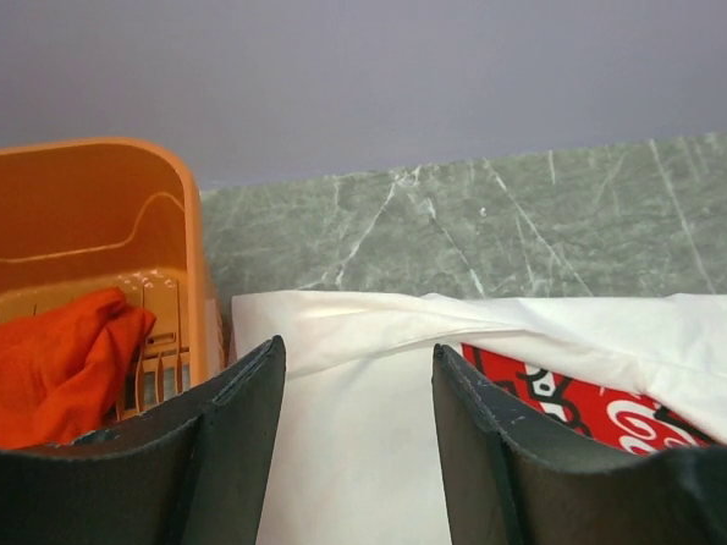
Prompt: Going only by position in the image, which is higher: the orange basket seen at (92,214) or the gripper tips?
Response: the orange basket seen at (92,214)

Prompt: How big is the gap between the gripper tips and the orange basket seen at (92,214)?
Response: around 34.9 cm

